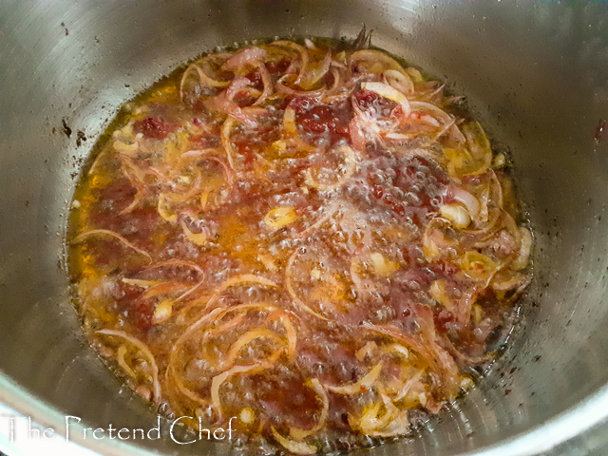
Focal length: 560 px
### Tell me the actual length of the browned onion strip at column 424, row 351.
0.048 m

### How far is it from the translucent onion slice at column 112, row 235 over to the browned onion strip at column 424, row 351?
0.150 m

